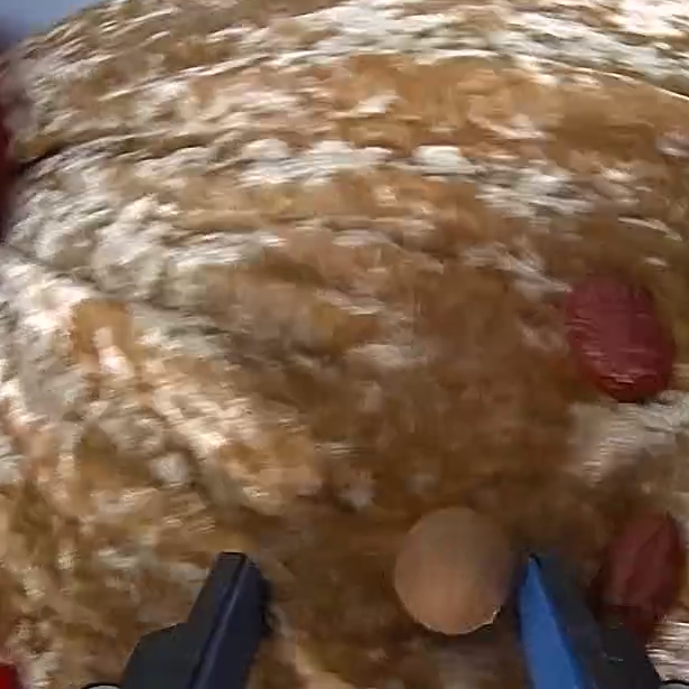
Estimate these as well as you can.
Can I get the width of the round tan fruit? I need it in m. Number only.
0.020
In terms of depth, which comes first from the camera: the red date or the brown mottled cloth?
red date
